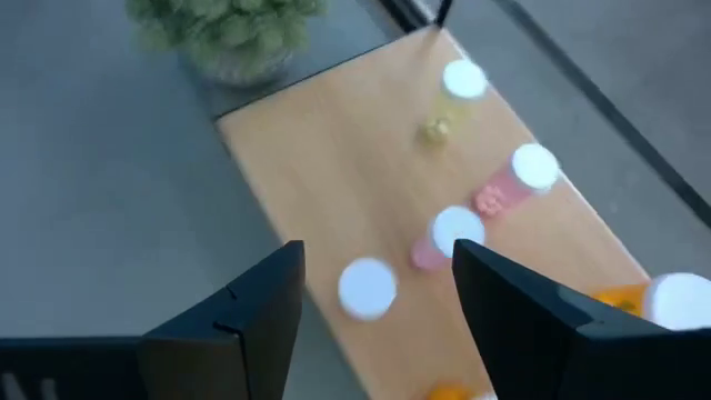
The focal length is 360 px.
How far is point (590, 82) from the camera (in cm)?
100.8
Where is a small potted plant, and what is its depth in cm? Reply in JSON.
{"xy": [238, 37], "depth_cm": 22.7}
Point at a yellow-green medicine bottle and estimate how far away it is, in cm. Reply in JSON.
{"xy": [462, 88], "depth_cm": 20.7}
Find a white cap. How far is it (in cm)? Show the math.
Position in the image: (367, 282)
Edges: (367, 258), (367, 319)
Size in pixels = 319 - 258 = 61 px
True size ≈ 2.7 cm
Depth = focal length × true size / size in pixels = 360 × 2.7 / 61 = 15.9 cm
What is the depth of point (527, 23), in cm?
105.8
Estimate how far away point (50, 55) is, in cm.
30.9
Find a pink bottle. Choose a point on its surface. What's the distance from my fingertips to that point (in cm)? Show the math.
Where the fingertips would meet: at (386, 262), depth ≈ 10.9 cm
Pink bottle: at (527, 177), depth ≈ 18.9 cm
Ahead = object depth - fingertip depth = 18.9 - 10.9 = 8.0 cm
Right of the fingertips ≈ 8.2 cm
Down from the fingertips ≈ -3.1 cm
Total distance = √(ahead² + right² + down²) = √(8.0² + 8.2² + (-3.1)²) = 11.9 cm
